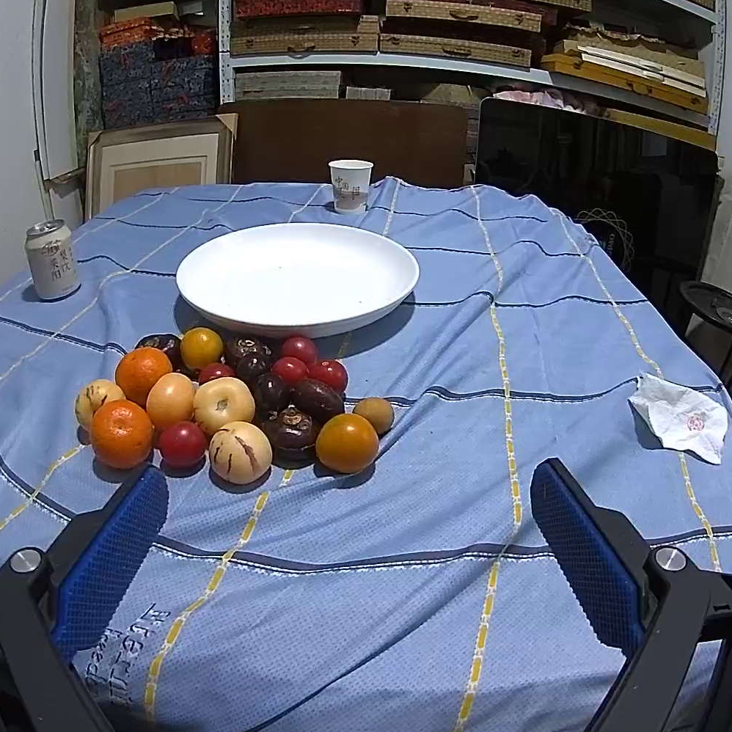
Pushing the orange-yellow tomato located at (x=347, y=441) to the white plate located at (x=314, y=279) moves it, in depth from the camera, farther
the way the drink can located at (x=49, y=240) has to move sideways to be horizontally centred in the shot: right.
Considering only the image's vertical axis, the way the orange-yellow tomato located at (x=347, y=441) lies from the drink can located at (x=49, y=240) is down.
The side of the image the paper cup located at (x=350, y=174) must move toward to reach the drink can located at (x=49, y=240) is the left.
the depth move for the orange-yellow tomato located at (x=347, y=441) to reach the paper cup located at (x=350, y=174), relative to the camera, is farther
Carrying the drink can located at (x=49, y=240) to the orange-yellow tomato located at (x=347, y=441) means a horizontal move to the right in the frame.
